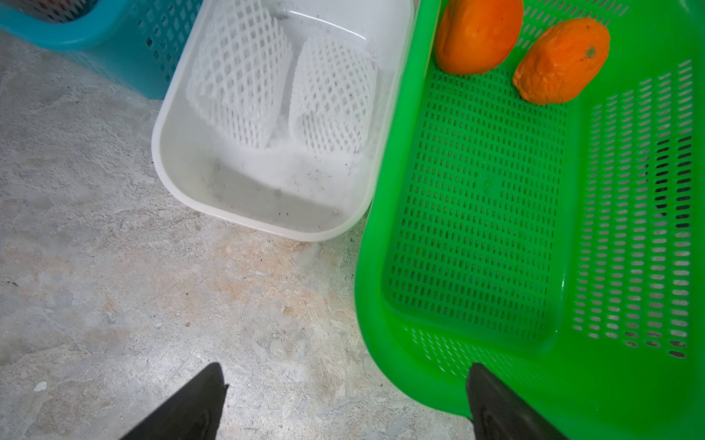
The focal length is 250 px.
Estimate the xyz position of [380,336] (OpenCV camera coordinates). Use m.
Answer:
(0.023, 0.058, 0.147)

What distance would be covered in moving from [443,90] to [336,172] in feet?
0.508

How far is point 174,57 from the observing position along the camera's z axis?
21.6 cm

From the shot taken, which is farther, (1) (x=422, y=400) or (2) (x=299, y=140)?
(2) (x=299, y=140)

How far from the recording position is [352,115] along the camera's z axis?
0.737 ft

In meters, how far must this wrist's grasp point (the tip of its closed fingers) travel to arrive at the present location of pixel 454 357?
0.137

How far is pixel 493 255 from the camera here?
0.259 metres

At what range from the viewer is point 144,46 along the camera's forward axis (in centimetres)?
18.3

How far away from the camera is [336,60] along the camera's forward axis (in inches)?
9.22

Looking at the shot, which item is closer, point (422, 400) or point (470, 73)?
point (422, 400)

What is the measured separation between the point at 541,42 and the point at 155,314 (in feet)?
1.448

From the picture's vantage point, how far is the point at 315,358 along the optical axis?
0.232 metres

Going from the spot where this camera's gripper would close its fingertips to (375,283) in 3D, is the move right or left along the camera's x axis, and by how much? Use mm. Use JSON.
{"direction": "right", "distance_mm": 19}

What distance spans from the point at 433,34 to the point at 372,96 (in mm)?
66

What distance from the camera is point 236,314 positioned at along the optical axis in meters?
0.229

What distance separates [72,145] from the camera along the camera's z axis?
23.2 centimetres

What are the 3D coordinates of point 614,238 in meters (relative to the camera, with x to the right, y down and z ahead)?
(0.260, 0.005, 0.236)

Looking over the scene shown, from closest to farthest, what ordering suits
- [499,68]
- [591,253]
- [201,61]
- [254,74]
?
[201,61] < [254,74] < [591,253] < [499,68]

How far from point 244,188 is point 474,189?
9.51 inches

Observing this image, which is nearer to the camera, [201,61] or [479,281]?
[201,61]

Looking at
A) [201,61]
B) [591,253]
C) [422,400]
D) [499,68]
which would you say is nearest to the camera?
[422,400]

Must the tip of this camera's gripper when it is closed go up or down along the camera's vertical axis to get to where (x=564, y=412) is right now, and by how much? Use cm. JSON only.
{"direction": "down", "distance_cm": 5.4}

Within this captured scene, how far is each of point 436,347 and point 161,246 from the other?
0.259 m

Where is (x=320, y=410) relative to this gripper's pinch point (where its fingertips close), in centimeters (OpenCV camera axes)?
(-2.0, 10.0, 13.0)

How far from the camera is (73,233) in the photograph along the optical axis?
0.222 m

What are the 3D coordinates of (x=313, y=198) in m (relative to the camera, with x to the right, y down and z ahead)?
(-0.029, -0.032, 0.252)

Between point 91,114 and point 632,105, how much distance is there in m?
0.538
